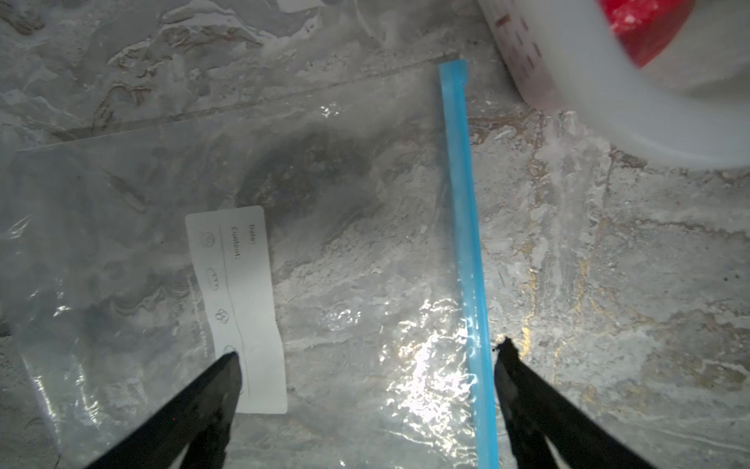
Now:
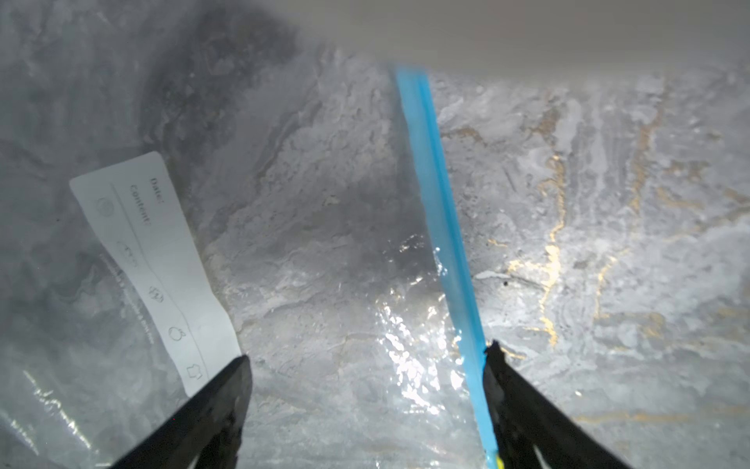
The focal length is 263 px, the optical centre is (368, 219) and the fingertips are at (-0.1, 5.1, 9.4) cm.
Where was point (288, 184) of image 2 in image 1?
[346, 253]
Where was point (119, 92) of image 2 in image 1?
[230, 165]
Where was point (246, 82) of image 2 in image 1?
[331, 180]
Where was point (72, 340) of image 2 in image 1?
[114, 349]
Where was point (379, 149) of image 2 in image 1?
[416, 242]
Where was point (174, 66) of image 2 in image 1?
[279, 158]
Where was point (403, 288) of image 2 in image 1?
[422, 343]
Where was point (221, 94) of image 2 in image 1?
[310, 183]
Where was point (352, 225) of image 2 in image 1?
[388, 291]
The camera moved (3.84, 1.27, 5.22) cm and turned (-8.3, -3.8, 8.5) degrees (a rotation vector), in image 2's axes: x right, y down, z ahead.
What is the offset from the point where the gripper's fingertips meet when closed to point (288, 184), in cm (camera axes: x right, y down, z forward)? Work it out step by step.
Match in image 1: (346, 253)
Lens distortion: small
Without the rotation = (346, 253) rotated by (8.3, 3.8, -8.5) degrees = (366, 216)
Disparity in x = 366 - 288 = 78 px
Pixels from centre = 366 - 368 = -2 px
Depth = (focal length * move right - pixels from centre * move ahead) / disparity = (263 * 3.84 - (-2) * 5.22) / 78 = (1009.92 - (-10.44)) / 78 = 1020.36 / 78 = 13.1 cm
Right of the camera = (x - centre x) * depth / focal length = (288 - 368) * 13.1 / 263 = -4.0 cm
Down from the camera = (y - centre y) * depth / focal length = (184 - 219) * 13.1 / 263 = -1.7 cm
From the fingertips = (right, down, depth) - fingertips = (-4.0, -1.7, 13.1) - (-0.1, 5.1, 9.4) = (-3.9, -6.8, 3.7) cm
Between the fingers? no
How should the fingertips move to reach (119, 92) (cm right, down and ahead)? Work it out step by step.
Match in image 1: (230, 165)
Lens distortion: small
Without the rotation = (230, 165) rotated by (8.3, 3.8, -8.5) degrees = (238, 147)
Disparity in x = 238 - 119 = 119 px
Pixels from centre = 238 - 368 = -130 px
Depth = (focal length * move right - pixels from centre * move ahead) / disparity = (263 * 3.84 - (-130) * 5.22) / 119 = (1009.92 - (-678.6)) / 119 = 1688.52 / 119 = 14.2 cm
Right of the camera ≈ -13.5 cm
Down from the camera ≈ -6.4 cm
From the fingertips = (right, down, depth) - fingertips = (-13.5, -6.4, 14.2) - (-0.1, 5.1, 9.4) = (-13.4, -11.5, 4.8) cm
Between the fingers? no
